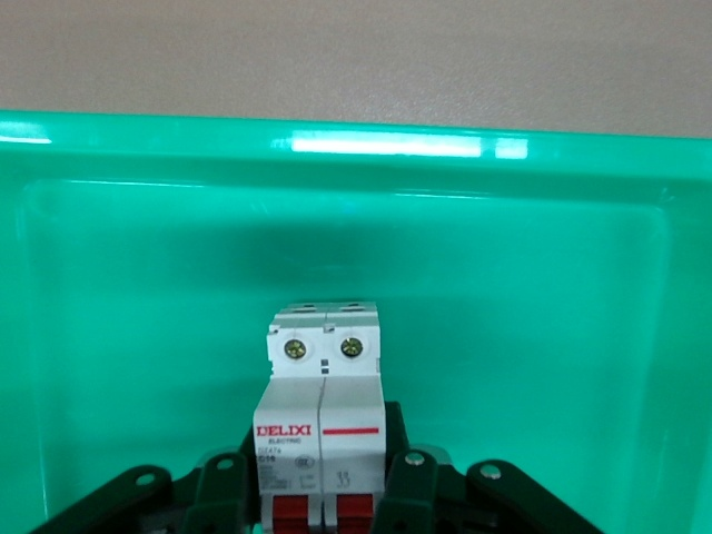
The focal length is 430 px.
which is nearer, the surface at (354, 320) or the surface at (220, 178) Answer: The surface at (354, 320)
What's the range from the camera to the surface at (349, 77)? Answer: About 178 millimetres
depth of the surface at (629, 391) Answer: About 198 millimetres
The surface at (354, 320) from the surface at (348, 23), distance? Answer: About 121 millimetres
From where this photo was taken, how far away is the surface at (348, 23)? Answer: About 174 millimetres
How far is the surface at (673, 88) from where the picture was taken? Answer: About 178 millimetres
I need the actual distance from the surface at (530, 250) to the surface at (629, 391), not the on-screen one. Answer: About 82 millimetres
Depth estimate for the surface at (530, 250), please. Answer: About 188 millimetres
